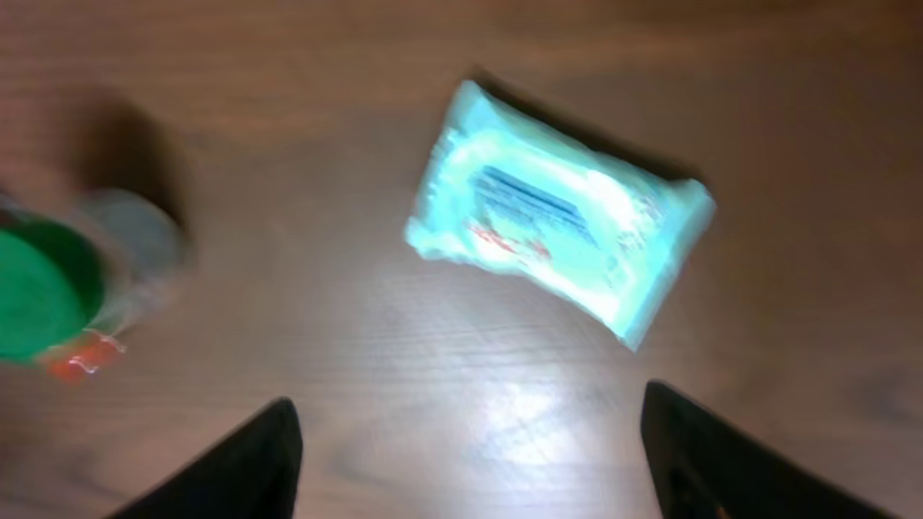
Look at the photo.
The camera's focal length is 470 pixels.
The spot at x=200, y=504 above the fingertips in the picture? No.
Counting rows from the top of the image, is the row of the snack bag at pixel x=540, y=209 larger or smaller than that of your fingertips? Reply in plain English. The row number is smaller for the snack bag at pixel x=540, y=209.
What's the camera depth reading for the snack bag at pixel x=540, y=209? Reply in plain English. The snack bag at pixel x=540, y=209 is at a depth of 9.0 in.
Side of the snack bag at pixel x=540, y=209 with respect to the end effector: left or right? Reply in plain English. Relative to the gripper, the snack bag at pixel x=540, y=209 is on the right.
